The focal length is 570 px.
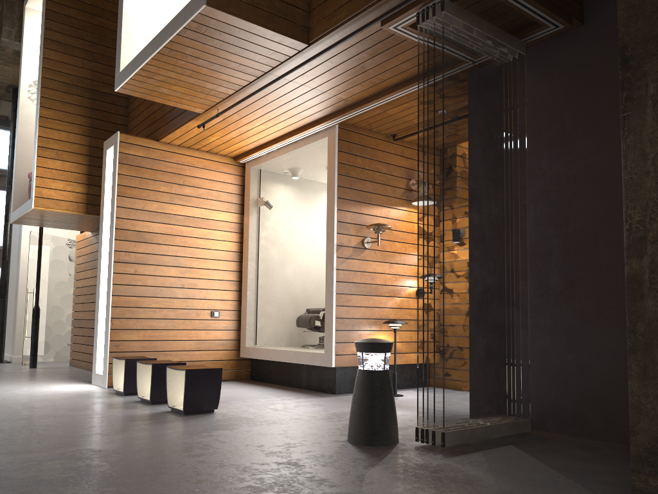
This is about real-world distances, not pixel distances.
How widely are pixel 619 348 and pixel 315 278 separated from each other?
16.5 ft

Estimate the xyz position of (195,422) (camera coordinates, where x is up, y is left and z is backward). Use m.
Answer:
(-1.16, 1.05, -4.50)

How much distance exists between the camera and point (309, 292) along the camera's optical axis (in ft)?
27.4

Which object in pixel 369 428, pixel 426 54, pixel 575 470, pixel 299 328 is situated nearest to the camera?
pixel 575 470

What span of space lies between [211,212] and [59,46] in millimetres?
3042

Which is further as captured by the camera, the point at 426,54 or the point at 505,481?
the point at 426,54

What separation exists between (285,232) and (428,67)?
4496 millimetres

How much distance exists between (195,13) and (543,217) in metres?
3.07

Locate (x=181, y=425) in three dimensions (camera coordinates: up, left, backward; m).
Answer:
(-1.15, 1.13, -4.35)

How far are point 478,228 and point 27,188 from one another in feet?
24.3

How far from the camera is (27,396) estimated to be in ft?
19.2

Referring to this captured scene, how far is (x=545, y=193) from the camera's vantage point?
4450 millimetres

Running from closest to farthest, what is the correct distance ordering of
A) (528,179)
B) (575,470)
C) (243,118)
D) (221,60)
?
(575,470)
(528,179)
(221,60)
(243,118)

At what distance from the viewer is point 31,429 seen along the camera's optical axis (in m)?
4.11

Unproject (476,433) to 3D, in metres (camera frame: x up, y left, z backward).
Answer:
(-1.05, -0.98, -3.78)

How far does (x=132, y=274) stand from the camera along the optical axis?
22.8ft

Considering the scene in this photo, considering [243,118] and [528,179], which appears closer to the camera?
[528,179]

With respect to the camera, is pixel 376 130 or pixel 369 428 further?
pixel 376 130

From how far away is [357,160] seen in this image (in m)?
6.56

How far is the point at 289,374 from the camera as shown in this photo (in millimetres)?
7123

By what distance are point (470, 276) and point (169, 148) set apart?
4.87 metres

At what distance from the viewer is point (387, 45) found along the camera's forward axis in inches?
183

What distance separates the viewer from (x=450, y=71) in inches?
151
